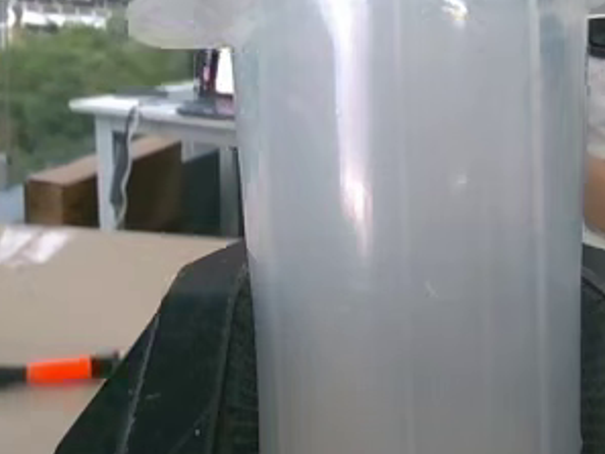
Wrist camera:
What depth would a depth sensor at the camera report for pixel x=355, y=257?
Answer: Around 8 centimeters
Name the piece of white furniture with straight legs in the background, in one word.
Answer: Table
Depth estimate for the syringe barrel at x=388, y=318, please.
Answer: Around 8 centimeters
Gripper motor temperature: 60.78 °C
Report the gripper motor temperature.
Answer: 60.78 °C
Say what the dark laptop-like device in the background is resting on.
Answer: A white table
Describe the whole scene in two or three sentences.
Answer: A large translucent plastic cylinder, which looks like a syringe barrel, fills much of the view in front of black gripper-like parts. To the left is a tan surface with a blurry orange and black object on it. Behind that are a white table, a brown box-like object and greenery.
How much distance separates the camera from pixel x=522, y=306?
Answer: Around 8 centimeters
